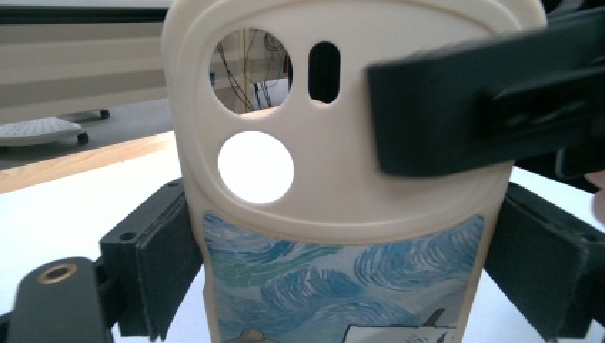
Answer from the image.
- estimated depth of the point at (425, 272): 0.075 m
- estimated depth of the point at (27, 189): 0.304 m
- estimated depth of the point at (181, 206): 0.074 m
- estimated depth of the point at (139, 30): 1.212 m
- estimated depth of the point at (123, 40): 1.192 m
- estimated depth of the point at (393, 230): 0.071 m
